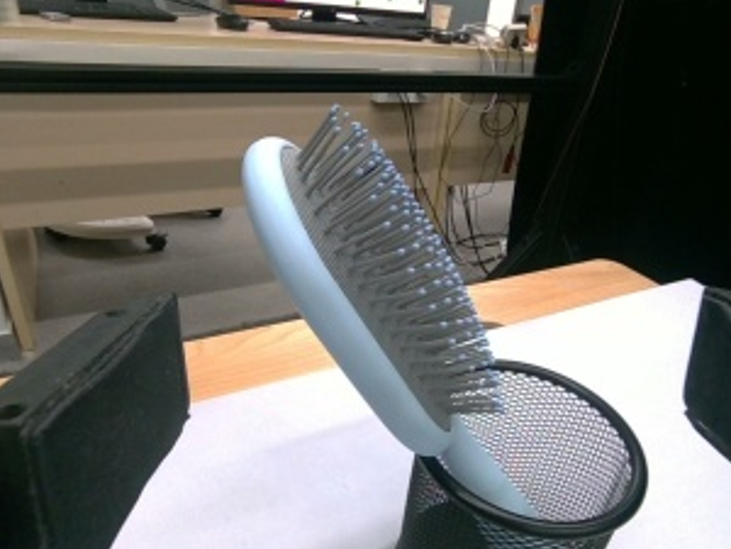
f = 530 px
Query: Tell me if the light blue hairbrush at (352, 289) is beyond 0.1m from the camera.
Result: yes
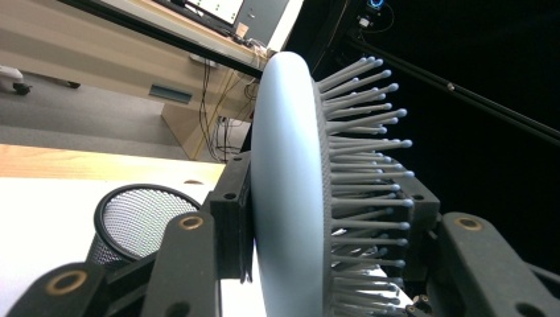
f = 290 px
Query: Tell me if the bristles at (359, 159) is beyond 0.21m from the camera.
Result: no
